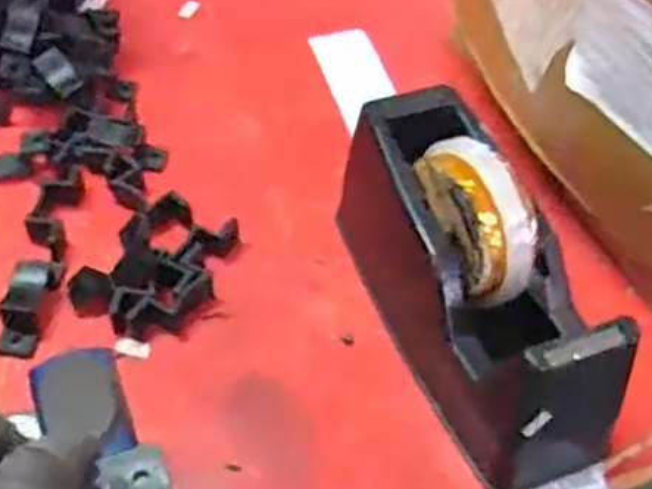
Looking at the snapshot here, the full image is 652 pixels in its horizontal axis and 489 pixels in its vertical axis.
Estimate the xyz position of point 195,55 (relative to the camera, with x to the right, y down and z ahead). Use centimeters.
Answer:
(-9.5, -13.8, 64.1)

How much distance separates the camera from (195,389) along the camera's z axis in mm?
461

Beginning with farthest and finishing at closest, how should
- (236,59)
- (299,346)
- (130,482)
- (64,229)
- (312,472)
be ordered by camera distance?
(236,59) > (64,229) > (299,346) > (312,472) > (130,482)

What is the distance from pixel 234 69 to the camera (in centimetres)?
63.7

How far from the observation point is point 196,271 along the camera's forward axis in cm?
49.0

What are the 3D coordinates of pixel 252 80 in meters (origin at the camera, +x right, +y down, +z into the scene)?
(-0.053, -0.118, 0.632)

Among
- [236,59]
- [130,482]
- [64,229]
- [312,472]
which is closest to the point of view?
[130,482]

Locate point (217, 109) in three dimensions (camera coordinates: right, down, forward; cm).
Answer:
(-7.5, -9.3, 60.7)

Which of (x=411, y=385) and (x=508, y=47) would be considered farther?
(x=508, y=47)

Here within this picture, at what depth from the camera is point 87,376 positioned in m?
0.376

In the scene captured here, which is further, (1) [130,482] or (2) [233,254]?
(2) [233,254]

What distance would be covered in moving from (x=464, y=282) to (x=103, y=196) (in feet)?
0.823

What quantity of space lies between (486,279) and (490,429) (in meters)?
0.072

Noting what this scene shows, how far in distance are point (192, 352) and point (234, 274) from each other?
5.8 centimetres

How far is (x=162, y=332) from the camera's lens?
48.3 cm

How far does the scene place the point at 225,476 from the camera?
426 millimetres

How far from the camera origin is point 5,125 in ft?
1.911

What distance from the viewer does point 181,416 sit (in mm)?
448

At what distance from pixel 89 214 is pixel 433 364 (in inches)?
9.36

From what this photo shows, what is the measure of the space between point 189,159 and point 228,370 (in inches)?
6.44

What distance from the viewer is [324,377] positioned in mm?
465

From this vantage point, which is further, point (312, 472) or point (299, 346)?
point (299, 346)

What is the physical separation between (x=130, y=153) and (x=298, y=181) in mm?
107
